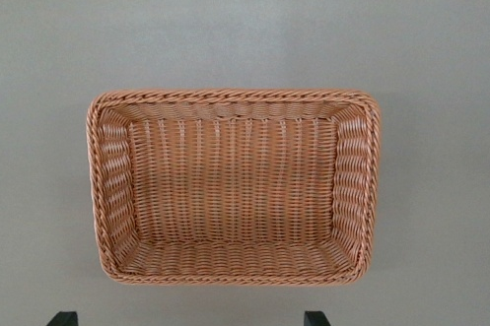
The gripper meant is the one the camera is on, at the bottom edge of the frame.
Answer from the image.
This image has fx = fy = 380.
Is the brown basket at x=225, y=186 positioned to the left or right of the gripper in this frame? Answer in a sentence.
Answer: To line up with the brown basket at x=225, y=186, the gripper must shift right.
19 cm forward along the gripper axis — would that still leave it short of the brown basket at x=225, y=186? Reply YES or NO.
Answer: YES.
